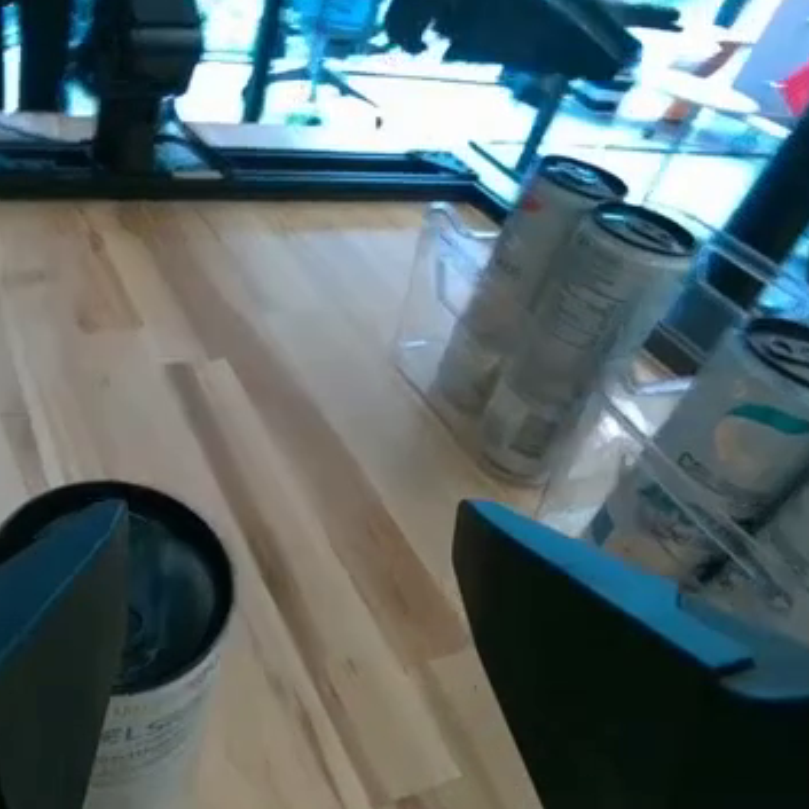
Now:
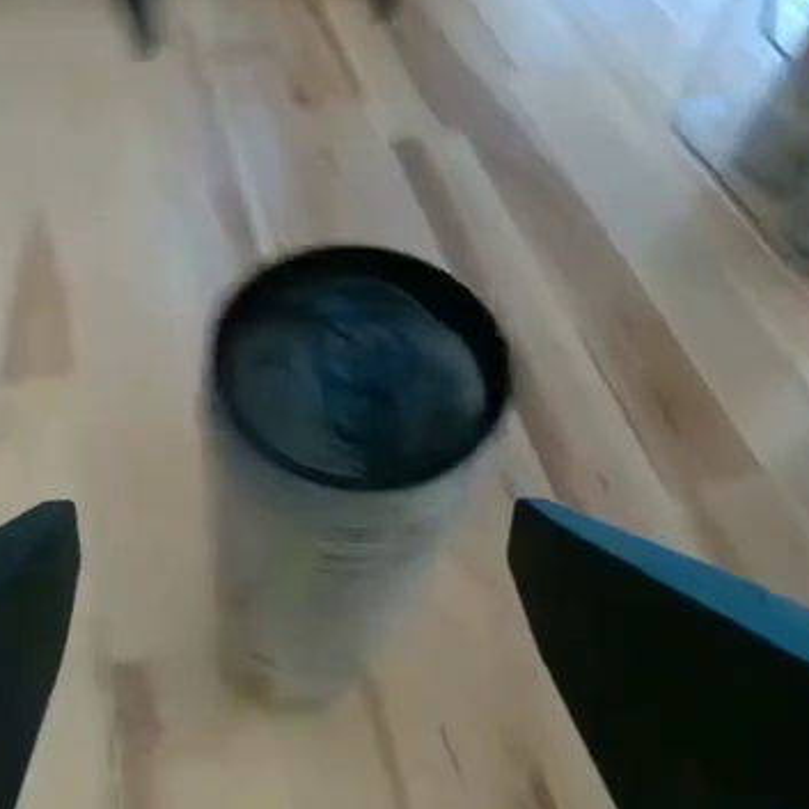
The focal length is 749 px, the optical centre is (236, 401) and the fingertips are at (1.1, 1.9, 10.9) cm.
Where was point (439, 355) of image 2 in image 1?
[180, 574]
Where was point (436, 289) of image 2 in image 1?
[177, 518]
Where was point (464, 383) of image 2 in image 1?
[199, 595]
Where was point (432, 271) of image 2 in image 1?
[173, 503]
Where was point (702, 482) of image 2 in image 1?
[430, 657]
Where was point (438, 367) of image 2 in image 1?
[179, 584]
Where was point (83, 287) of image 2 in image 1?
out of view
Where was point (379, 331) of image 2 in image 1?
[134, 551]
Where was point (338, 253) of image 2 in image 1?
[100, 485]
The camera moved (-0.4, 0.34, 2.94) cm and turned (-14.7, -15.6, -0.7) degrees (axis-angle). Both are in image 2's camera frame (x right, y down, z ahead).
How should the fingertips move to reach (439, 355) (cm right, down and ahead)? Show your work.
Match in image 1: (180, 574)
Lens distortion: small
Corrected for the turn = (180, 574) rotated by (14.7, 15.6, 0.7) degrees = (385, 379)
Parallax in x = 385 − 439 = -54 px
Pixels from centre = 385 − 236 = 149 px
Depth = (focal length × move right − pixels from centre × move ahead) ÷ parallax = (749 × (-0.4) − 149 × 2.94) ÷ (-54) = (-299.6 − 438.06) ÷ (-54) = -737.66 ÷ (-54) = 13.7 cm
Right of the camera = (x − centre x) × depth ÷ focal length = (439 − 236) × 13.7 ÷ 749 = 3.7 cm
Down from the camera = (y − centre y) × depth ÷ focal length = (355 − 401) × 13.7 ÷ 749 = -0.8 cm
Offset = (right, down, depth) − fingertips = (3.7, -0.8, 13.7) − (1.1, 1.9, 10.9) = (2.6, -2.7, 2.8) cm
Between the fingers? no
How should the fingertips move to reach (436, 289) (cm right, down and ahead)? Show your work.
Match in image 1: (177, 518)
Lens distortion: small
Corrected for the turn = (177, 518) rotated by (14.7, 15.6, 0.7) degrees = (383, 324)
Parallax in x = 383 − 436 = -53 px
Pixels from centre = 383 − 236 = 147 px
Depth = (focal length × move right − pixels from centre × move ahead) ÷ parallax = (749 × (-0.4) − 147 × 2.94) ÷ (-53) = (-299.6 − 432.18) ÷ (-53) = -731.78 ÷ (-53) = 13.8 cm
Right of the camera = (x − centre x) × depth ÷ focal length = (436 − 236) × 13.8 ÷ 749 = 3.7 cm
Down from the camera = (y − centre y) × depth ÷ focal length = (289 − 401) × 13.8 ÷ 749 = -2.1 cm
Offset = (right, down, depth) − fingertips = (3.7, -2.1, 13.8) − (1.1, 1.9, 10.9) = (2.6, -4.0, 2.9) cm
Between the fingers? no
